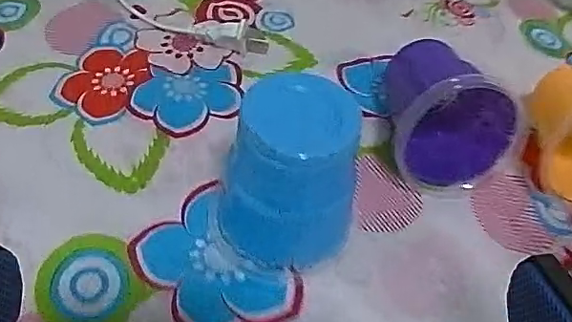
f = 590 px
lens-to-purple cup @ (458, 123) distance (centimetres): 33.4
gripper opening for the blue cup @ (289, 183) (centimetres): 5.5
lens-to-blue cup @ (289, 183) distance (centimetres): 23.8
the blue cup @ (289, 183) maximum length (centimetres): 9.1
